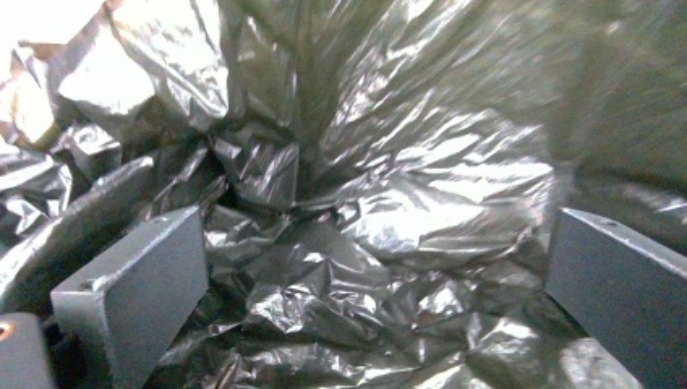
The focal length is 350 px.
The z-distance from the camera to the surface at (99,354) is 6 cm.
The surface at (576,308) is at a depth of 9 cm.
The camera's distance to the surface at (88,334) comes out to 6 cm.
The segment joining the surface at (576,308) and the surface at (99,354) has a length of 10 cm.
